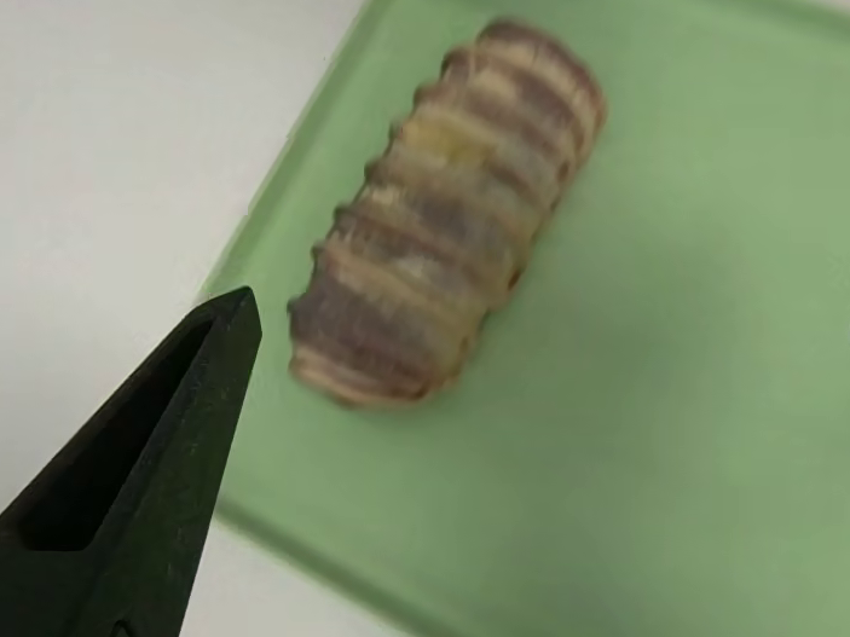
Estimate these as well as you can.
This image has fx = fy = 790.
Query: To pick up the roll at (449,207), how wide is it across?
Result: About 6.8 centimetres.
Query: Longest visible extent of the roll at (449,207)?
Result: About 14.9 centimetres.
